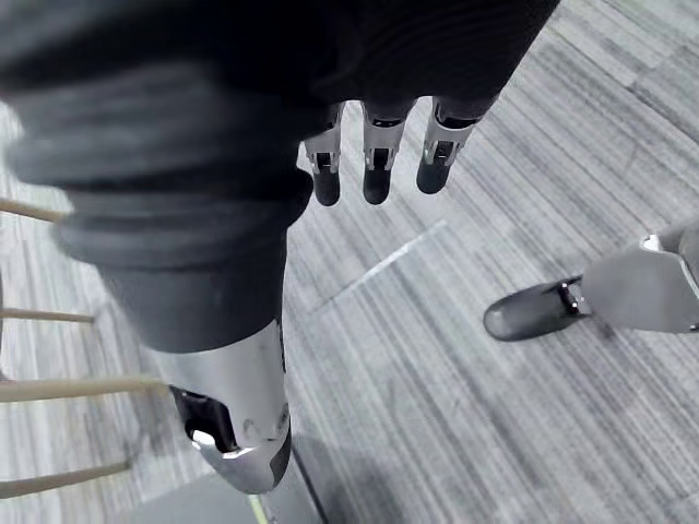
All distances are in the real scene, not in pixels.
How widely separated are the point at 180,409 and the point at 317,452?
572mm

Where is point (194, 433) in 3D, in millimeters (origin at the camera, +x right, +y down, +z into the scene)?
(-40, 44, 91)

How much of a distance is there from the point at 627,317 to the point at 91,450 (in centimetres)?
112.7

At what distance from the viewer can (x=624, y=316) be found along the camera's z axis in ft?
0.879

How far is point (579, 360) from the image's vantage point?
1.496ft

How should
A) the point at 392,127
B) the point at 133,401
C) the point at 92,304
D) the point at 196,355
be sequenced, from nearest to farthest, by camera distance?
the point at 196,355, the point at 392,127, the point at 133,401, the point at 92,304

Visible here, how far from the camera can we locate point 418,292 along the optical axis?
56.1 centimetres

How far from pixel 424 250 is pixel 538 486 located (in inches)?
14.72

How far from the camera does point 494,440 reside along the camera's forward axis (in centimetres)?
47.8

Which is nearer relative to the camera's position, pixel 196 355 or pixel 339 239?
pixel 196 355

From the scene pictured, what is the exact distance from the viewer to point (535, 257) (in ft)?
1.642

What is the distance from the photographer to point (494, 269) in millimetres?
520

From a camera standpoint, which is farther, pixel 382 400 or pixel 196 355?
pixel 382 400

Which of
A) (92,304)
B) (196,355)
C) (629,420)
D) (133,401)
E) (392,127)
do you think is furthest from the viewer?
(92,304)

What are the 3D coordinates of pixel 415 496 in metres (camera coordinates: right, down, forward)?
(0.115, 0.341, 0.507)

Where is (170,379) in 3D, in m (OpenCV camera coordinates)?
(-0.039, 0.024, 0.075)

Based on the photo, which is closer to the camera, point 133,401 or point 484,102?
point 484,102

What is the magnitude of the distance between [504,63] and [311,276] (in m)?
0.596

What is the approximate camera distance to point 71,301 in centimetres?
100.0

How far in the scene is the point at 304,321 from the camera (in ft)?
2.113

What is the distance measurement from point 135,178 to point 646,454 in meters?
0.601

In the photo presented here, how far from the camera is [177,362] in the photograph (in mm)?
67

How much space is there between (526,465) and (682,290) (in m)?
0.370
